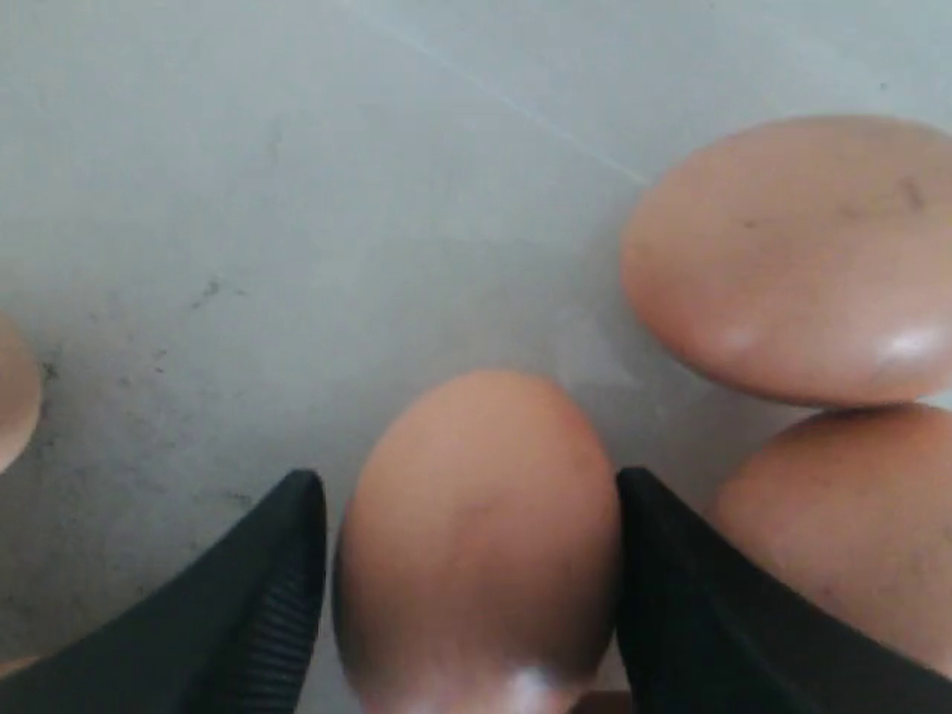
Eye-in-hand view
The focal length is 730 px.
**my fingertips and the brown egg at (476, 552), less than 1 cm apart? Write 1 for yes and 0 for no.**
0

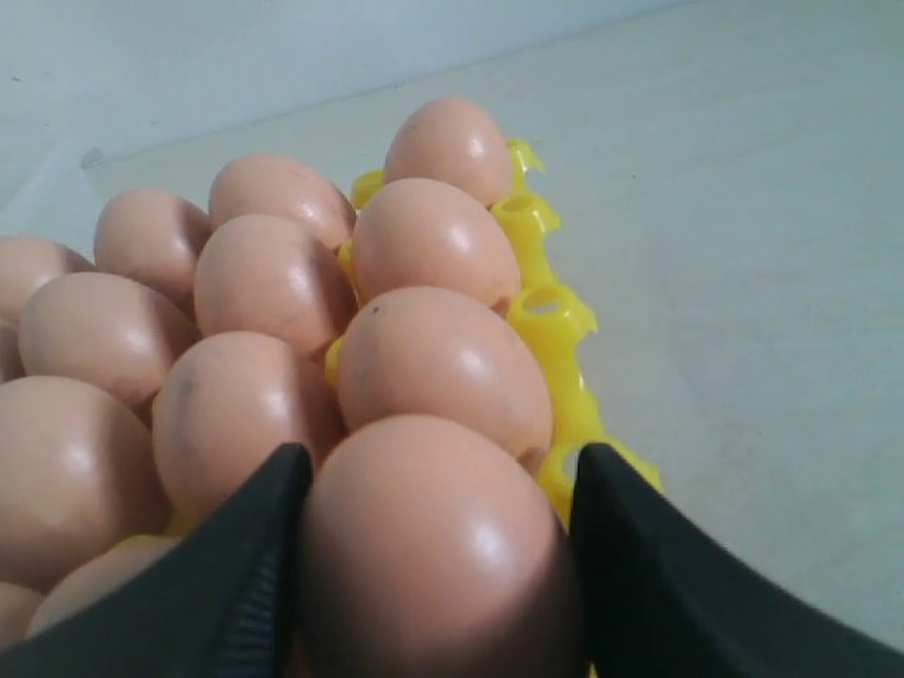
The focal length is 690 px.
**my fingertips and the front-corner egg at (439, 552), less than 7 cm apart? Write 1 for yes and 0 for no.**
1

